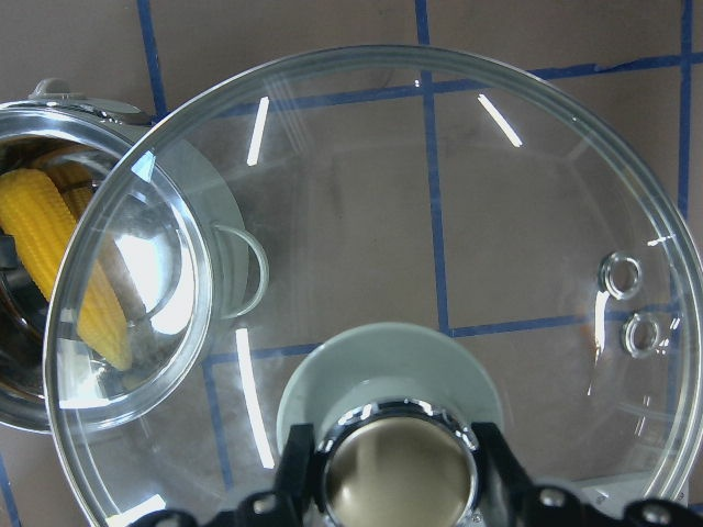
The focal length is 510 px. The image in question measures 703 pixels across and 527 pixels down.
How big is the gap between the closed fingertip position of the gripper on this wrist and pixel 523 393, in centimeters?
35.2

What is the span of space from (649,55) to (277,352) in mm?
428

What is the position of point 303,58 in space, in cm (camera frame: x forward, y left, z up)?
(16.7, 1.8, 6.6)

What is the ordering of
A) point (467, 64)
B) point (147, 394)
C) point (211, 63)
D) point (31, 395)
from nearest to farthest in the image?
point (467, 64) → point (147, 394) → point (31, 395) → point (211, 63)

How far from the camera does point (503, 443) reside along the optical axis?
13.9 cm

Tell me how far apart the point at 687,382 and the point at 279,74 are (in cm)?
18.3

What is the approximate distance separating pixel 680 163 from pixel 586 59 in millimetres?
134

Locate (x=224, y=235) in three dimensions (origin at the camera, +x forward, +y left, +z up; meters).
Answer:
(0.388, 0.102, 0.019)

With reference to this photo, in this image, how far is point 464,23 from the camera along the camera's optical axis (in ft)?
1.465

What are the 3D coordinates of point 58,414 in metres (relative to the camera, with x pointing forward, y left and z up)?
(0.183, 0.109, -0.056)

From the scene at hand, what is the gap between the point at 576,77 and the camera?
0.457 meters

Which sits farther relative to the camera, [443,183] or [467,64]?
[443,183]

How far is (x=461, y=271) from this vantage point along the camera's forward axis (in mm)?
495

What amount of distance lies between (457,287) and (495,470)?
1.230 feet

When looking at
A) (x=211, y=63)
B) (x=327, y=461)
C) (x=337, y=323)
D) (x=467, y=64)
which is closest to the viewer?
(x=327, y=461)

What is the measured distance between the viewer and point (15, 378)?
399 millimetres

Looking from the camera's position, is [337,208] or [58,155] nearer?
[58,155]

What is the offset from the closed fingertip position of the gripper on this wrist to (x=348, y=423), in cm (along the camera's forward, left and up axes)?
(-2.7, 1.3, 1.8)

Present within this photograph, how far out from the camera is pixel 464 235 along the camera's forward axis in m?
0.487

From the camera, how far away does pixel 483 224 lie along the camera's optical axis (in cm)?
48.4

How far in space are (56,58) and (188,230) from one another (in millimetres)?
254

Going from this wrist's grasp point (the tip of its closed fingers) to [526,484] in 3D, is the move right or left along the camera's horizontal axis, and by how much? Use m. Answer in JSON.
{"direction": "right", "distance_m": 0.028}

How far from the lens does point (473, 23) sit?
44.7 cm

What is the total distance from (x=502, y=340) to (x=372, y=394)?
15.57 inches

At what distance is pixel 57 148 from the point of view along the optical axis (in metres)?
0.400

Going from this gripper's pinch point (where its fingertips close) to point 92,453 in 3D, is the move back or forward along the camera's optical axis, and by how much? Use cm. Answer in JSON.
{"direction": "forward", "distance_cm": 3.4}

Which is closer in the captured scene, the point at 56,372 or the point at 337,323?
the point at 56,372
